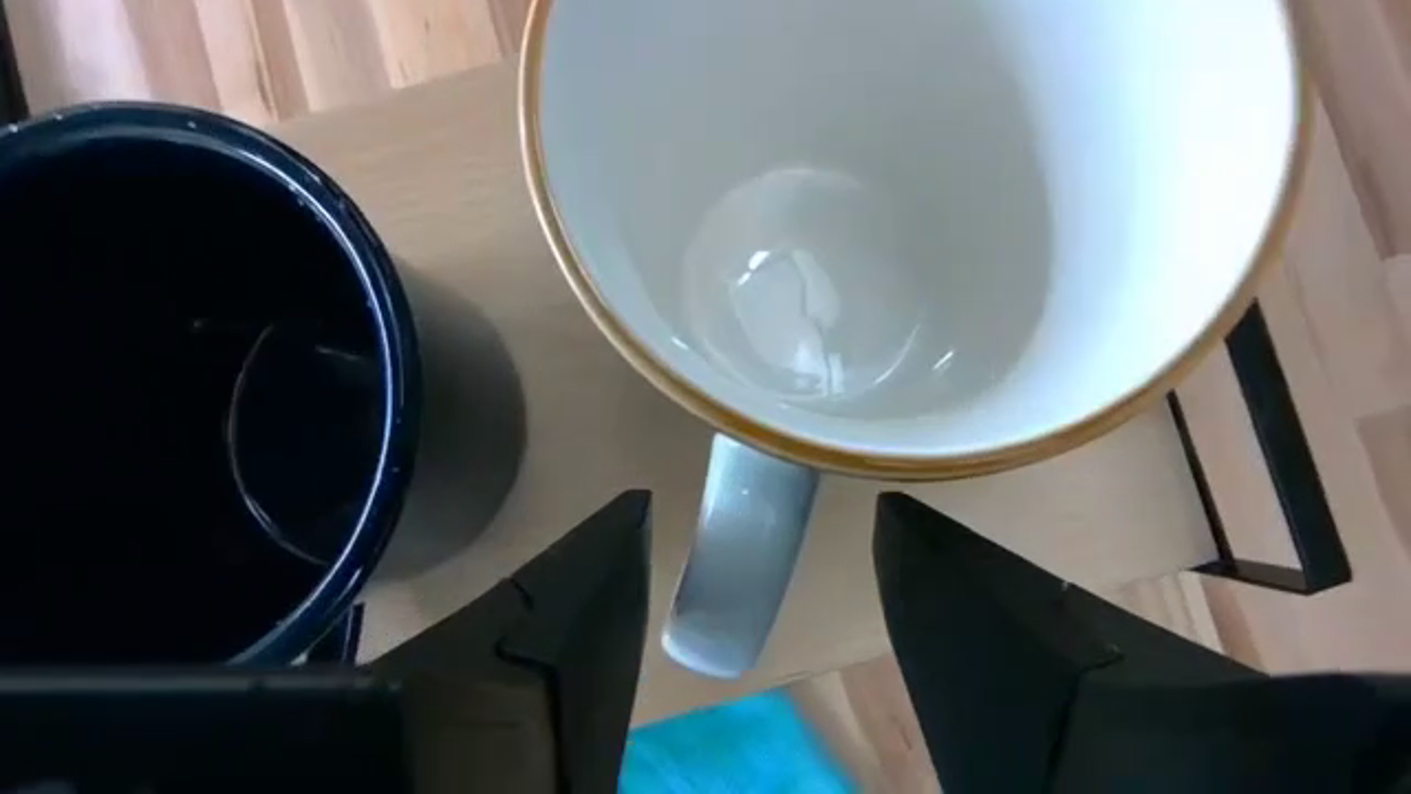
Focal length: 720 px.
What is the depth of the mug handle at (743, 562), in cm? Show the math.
Actual span: about 1.5 cm
Endpoints: (690, 548), (791, 575)
Apparent span = sqrt((791 - 690)^2 + (575 - 548)^2) = 105 px
Distance from the camera = focal length * actual span / apparent span = 720 * 1.5 / 105 = 10.3 cm
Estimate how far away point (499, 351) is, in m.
0.20
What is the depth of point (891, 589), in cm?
9.7
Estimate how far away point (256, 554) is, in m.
0.19
